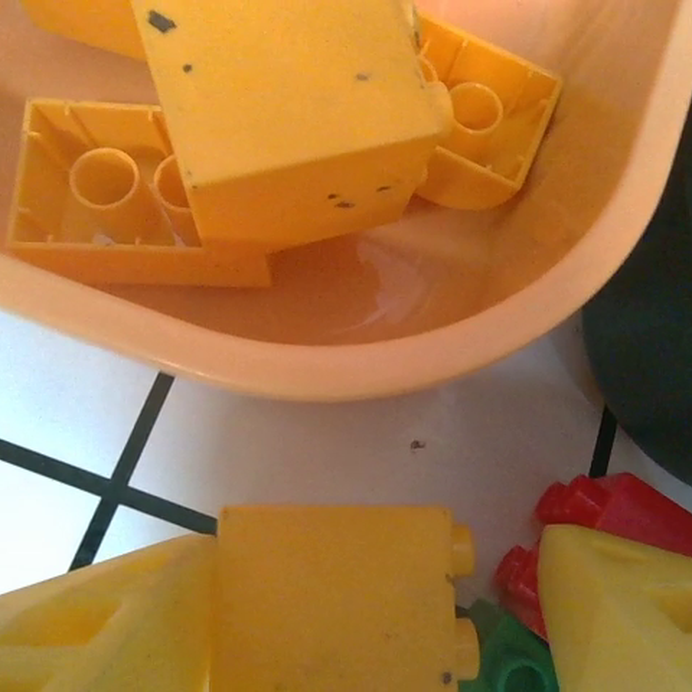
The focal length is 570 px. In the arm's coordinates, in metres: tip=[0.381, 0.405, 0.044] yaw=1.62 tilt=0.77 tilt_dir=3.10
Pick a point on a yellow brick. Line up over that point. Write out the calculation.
Yellow brick: at (333, 594)
Where the gripper would land: (376, 562)
Offset right in the image: about -0.007 m
Offset up in the image: about -0.005 m
Image right, in the arm's axes = (cos(yaw), sin(yaw)) = (cos(1.62), sin(1.62)) = (-0.049, 0.999)
Image up, in the arm's axes = (-sin(yaw), cos(yaw)) = (-0.999, -0.049)
Move = offset right * image right + offset up * image up = -0.007 * (-0.049, 0.999) + (-0.005) * (-0.999, -0.049) = (0.005, -0.007) m
Target = tip + move = (0.381, 0.405) + (0.005, -0.007) = (0.386, 0.398) m
Length of the move = sqrt(0.005^2 + (-0.007)^2) = 0.009 m
Lined up to begin with (within 0.02 m)? 0.009 < 0.02, so yes
